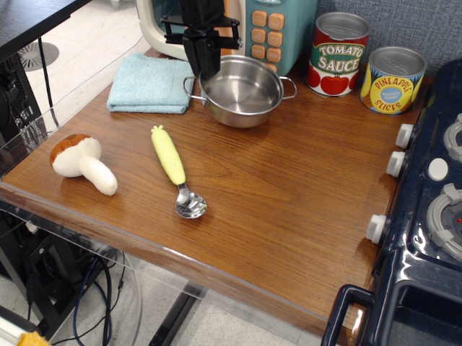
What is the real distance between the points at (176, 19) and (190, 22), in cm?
3.0
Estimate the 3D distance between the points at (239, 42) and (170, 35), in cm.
9.4
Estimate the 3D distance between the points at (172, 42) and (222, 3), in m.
0.075
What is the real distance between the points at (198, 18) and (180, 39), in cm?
4.7
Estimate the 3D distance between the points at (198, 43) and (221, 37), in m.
0.030
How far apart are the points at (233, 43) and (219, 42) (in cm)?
1.9
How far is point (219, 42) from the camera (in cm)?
48.5
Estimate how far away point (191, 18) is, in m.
0.478
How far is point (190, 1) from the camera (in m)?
0.465
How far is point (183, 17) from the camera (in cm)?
48.3
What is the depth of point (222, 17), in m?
0.483
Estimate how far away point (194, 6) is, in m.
0.466
